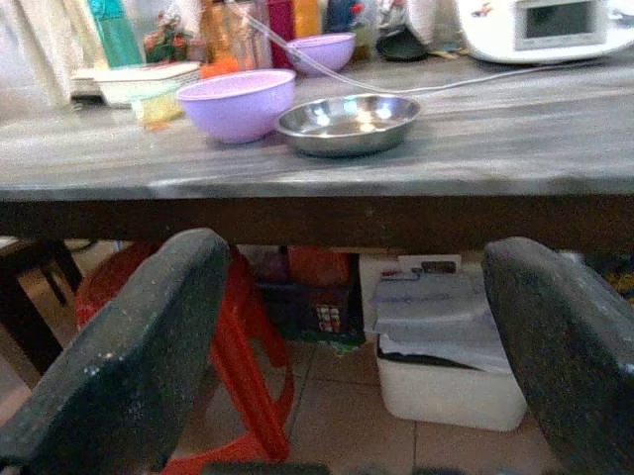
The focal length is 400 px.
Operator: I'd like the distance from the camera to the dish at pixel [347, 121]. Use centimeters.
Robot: 46.8
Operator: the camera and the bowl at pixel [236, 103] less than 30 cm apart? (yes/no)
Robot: No
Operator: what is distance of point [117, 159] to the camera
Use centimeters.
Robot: 49.3
